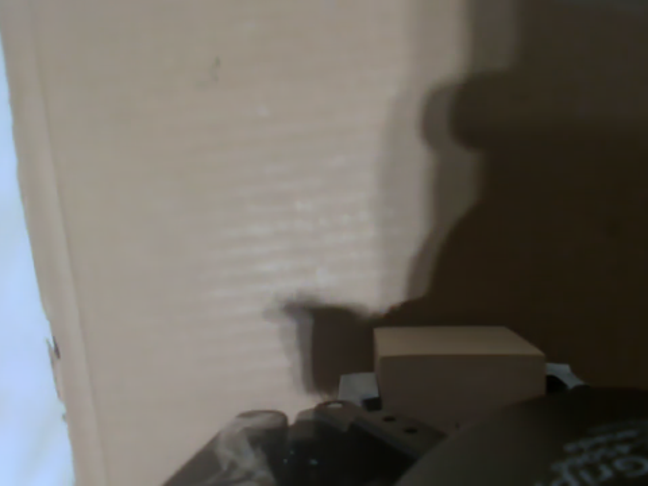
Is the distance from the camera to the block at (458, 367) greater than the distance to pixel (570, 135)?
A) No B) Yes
A) No
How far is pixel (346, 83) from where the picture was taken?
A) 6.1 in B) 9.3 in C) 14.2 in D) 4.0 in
B) 9.3 in
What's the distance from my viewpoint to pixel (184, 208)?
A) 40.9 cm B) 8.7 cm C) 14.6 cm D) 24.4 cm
D) 24.4 cm
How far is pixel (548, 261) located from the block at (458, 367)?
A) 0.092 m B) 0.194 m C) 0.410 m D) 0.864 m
A) 0.092 m
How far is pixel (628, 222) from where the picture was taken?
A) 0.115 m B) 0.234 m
B) 0.234 m
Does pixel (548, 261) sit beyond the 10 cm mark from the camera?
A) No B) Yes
B) Yes
